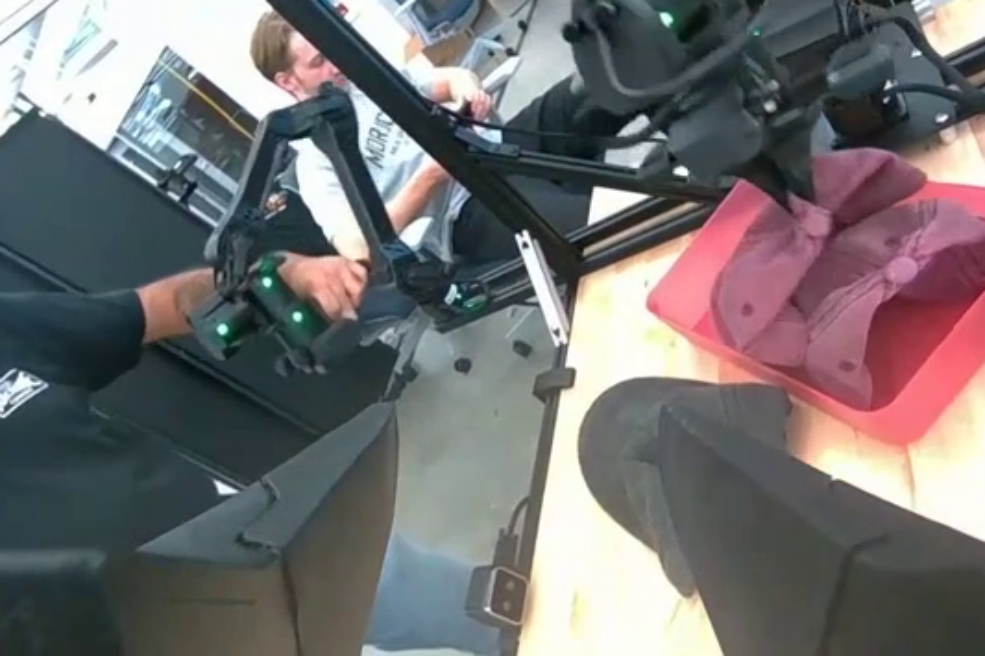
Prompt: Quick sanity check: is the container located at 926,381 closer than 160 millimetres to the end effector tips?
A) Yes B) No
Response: B)

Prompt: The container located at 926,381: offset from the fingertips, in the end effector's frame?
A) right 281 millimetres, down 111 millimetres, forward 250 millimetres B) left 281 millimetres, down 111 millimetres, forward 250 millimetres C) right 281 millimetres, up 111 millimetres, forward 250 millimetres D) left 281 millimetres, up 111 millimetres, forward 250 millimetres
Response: A)

